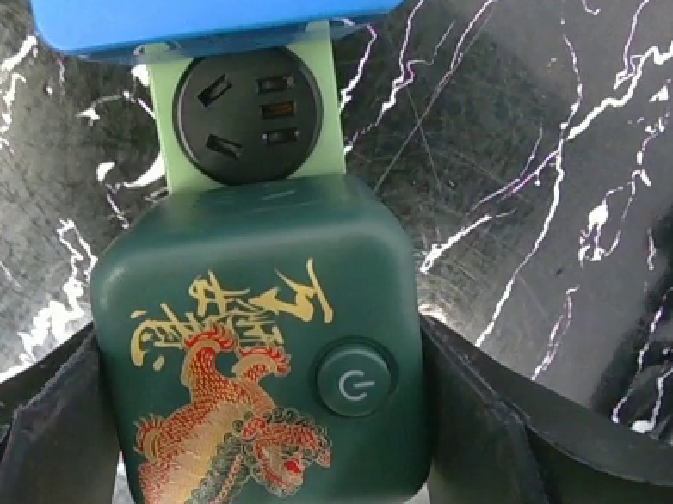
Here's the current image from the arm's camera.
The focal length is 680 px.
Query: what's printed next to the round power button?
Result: A gold and red animal figure and gold Chinese-style characters are printed next to the button.
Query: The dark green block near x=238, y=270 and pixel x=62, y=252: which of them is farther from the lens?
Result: Pixel x=62, y=252.
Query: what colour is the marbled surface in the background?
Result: black with white veins
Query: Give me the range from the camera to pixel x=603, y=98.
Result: 21.5 cm.
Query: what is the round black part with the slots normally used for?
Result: It's a power outlet, used for plugging in electrical devices.
